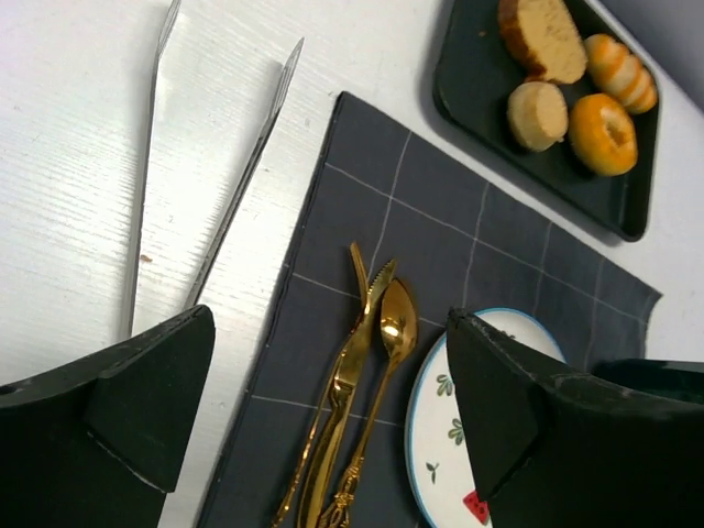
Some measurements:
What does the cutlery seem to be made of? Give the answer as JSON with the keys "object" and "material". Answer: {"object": "cutlery", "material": "gold-coloured metal"}
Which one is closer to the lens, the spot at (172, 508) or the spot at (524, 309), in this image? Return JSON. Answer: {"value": "spot at (172, 508)"}
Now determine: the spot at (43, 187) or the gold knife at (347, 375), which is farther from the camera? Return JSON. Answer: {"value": "gold knife at (347, 375)"}
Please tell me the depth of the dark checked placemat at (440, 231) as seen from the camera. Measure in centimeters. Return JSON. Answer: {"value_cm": 37.8}
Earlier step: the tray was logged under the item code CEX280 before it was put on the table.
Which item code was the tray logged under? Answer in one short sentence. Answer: The tray was logged under the item code CEX280.
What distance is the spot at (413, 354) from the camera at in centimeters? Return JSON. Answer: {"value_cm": 34.8}
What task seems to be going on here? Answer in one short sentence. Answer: A table seems to be being set for a meal or for serving bread.
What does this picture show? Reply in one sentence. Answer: A gripper's dark fingers are over a white table set with gold cutlery and a patterned plate on a dark checked cloth, with a tray of bread pieces and two thin silver metal prongs nearby.
